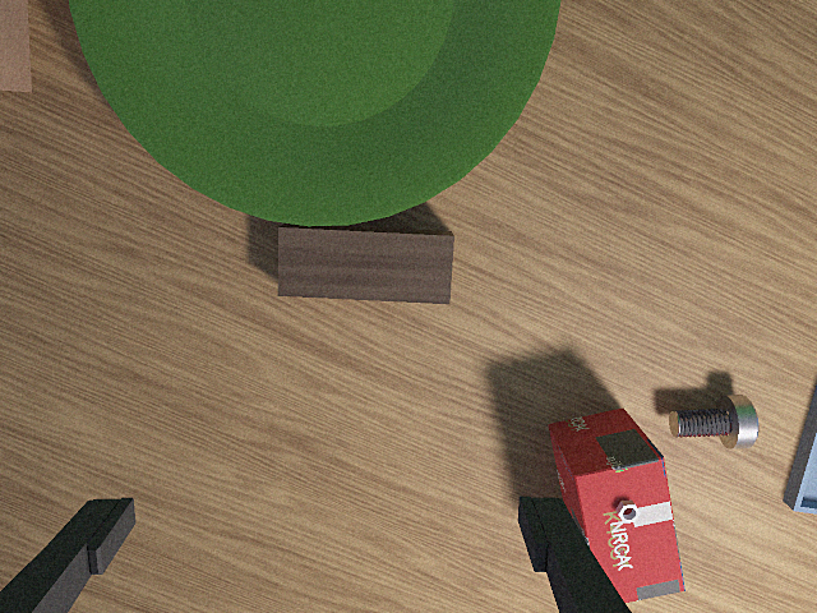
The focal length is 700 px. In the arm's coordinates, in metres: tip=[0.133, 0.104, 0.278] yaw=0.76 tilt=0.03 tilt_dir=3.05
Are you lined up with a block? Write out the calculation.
Block: pixel (365, 263)
Spot straight below the gripper: (380, 257)
Gap right in the picture ≈ -0.008 m
Gap up in the picture ≈ -0.004 m
Picture right, in the arm's axes = (cos(yaw), sin(yaw)) = (cos(0.76), sin(0.76)) = (0.725, 0.689)
Picture up, in the arm's axes = (-sin(yaw), cos(yaw)) = (-0.689, 0.725)
Move = gap right · picture right + gap up · picture up = -0.008 · (0.725, 0.689) + (-0.004) · (-0.689, 0.725) = (-0.003, -0.008) m
Goal = tip + move = (0.133, 0.104) + (-0.003, -0.008) = (0.130, 0.096) m
Distance to move = √((-0.003)² + (-0.008)²) = 0.009 m
Lined up (within 0.02 m)? 0.009 < 0.02, so yes
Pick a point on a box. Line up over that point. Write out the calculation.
Box: pixel (609, 476)
Spot straight below the gripper: (380, 257)
Gap right in the picture ≈ 0.116 m
Gap up in the picture ≈ -0.102 m
Picture right, in the arm's axes = (cos(yaw), sin(yaw)) = (cos(0.76), sin(0.76)) = (0.725, 0.689)
Picture up, in the arm's axes = (-sin(yaw), cos(yaw)) = (-0.689, 0.725)
Move = gap right · picture right + gap up · picture up = 0.116 · (0.725, 0.689) + (-0.102) · (-0.689, 0.725) = (0.154, 0.006) m
Goal = tip + move = (0.133, 0.104) + (0.154, 0.006) = (0.287, 0.110) m
Distance to move = √(0.154² + 0.006²) = 0.154 m
Already lined up (within 0.02 m)? 0.154 ≥ 0.02, so no
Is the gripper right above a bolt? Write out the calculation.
Bolt: pixel (720, 422)
Spot straight below the gripper: (380, 257)
Gap right in the picture ≈ 0.192 m
Gap up in the picture ≈ -0.091 m
Picture right, in the arm's axes = (cos(yaw), sin(yaw)) = (cos(0.76), sin(0.76)) = (0.725, 0.689)
Picture up, in the arm's axes = (-sin(yaw), cos(yaw)) = (-0.689, 0.725)
Move = gap right · picture right + gap up · picture up = 0.192 · (0.725, 0.689) + (-0.091) · (-0.689, 0.725) = (0.202, 0.066) m
Goal = tip + move = (0.133, 0.104) + (0.202, 0.066) = (0.335, 0.170) m
Distance to move = √(0.202² + 0.066²) = 0.213 m
Lined up (within 0.02 m)? 0.213 ≥ 0.02, so no
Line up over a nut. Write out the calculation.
Nut: pixel (631, 515)
Spot straight below the gripper: (380, 257)
Gap right in the picture ≈ 0.129 m
Gap up in the picture ≈ -0.123 m
Picture right, in the arm's axes = (cos(yaw), sin(yaw)) = (cos(0.76), sin(0.76)) = (0.725, 0.689)
Picture up, in the arm's axes = (-sin(yaw), cos(yaw)) = (-0.689, 0.725)
Move = gap right · picture right + gap up · picture up = 0.129 · (0.725, 0.689) + (-0.123) · (-0.689, 0.725) = (0.178, 0.000) m
Goal = tip + move = (0.133, 0.104) + (0.178, 0.000) = (0.311, 0.104) m
Distance to move = √(0.178² + 0.000²) = 0.178 m
Already lined up (within 0.02 m)? 0.178 ≥ 0.02, so no
